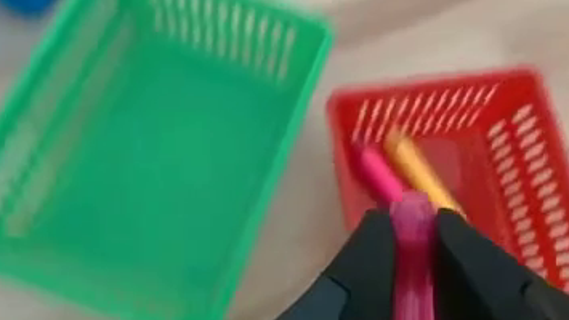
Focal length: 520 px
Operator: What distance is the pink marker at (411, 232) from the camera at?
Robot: About 9.6 cm
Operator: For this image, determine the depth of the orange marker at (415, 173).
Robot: About 26.8 cm
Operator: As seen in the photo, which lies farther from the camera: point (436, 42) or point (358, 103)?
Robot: Point (436, 42)
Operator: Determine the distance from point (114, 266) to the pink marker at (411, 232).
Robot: About 20.2 cm
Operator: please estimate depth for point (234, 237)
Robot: About 27.0 cm
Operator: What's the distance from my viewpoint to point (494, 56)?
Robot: About 31.1 cm
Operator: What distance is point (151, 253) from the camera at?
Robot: About 26.8 cm
